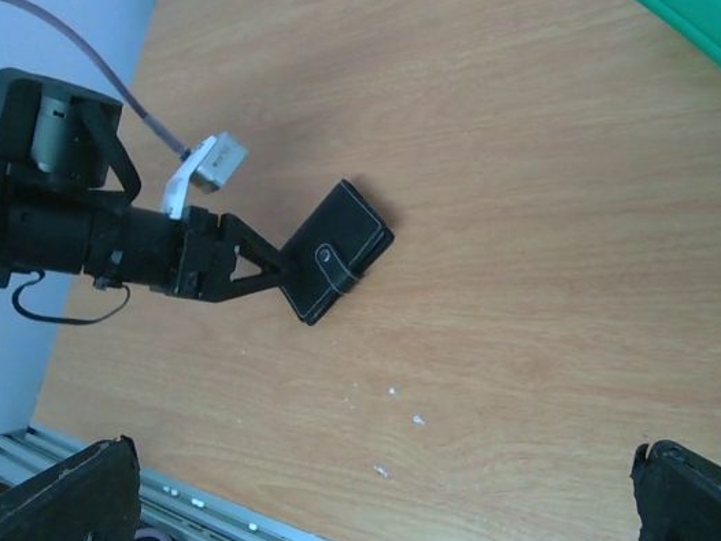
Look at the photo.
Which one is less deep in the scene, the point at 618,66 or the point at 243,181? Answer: point at 618,66
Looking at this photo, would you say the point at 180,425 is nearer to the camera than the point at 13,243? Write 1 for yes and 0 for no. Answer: 0
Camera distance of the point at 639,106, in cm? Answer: 33.6
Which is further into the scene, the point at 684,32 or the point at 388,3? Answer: point at 388,3
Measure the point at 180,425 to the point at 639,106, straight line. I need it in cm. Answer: 46.6
